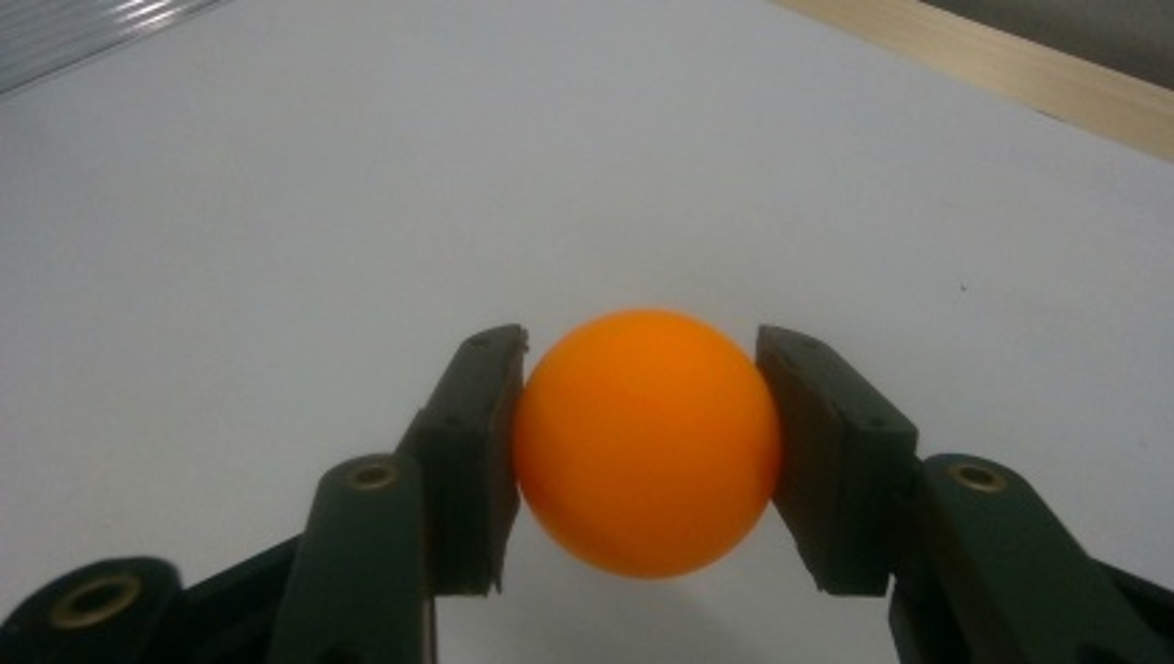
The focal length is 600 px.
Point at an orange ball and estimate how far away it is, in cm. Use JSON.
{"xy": [646, 419], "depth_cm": 7.6}
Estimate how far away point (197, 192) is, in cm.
22.1
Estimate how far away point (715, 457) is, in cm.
7.6
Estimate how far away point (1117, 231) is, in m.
0.217
